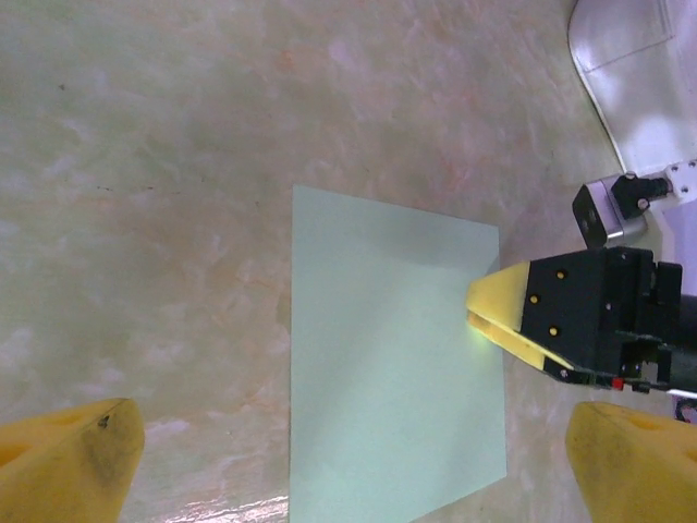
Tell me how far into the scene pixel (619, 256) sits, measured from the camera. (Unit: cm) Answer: 21 centimeters
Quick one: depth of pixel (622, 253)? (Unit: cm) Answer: 21 centimeters
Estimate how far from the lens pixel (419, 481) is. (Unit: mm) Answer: 270 millimeters
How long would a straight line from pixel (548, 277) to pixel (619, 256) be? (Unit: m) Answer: 0.03 meters
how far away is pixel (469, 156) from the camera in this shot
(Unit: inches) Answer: 13 inches
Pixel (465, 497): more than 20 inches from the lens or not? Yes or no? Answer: No
